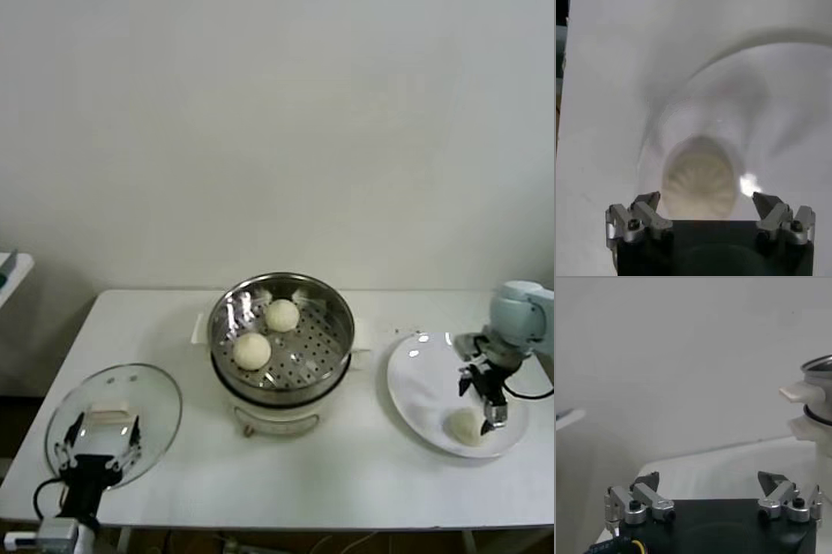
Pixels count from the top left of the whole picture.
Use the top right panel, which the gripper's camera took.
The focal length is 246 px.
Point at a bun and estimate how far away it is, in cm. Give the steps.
Location: (698, 176)
Edges: (662, 185), (734, 185)
Span in pixels = 734 − 662 = 72 px
True span ≈ 7.8 cm
Depth = focal length × true span ÷ span in pixels = 246 × 7.8 ÷ 72 = 26.6 cm
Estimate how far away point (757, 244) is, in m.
0.145
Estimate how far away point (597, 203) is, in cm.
29.0
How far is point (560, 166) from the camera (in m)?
0.290
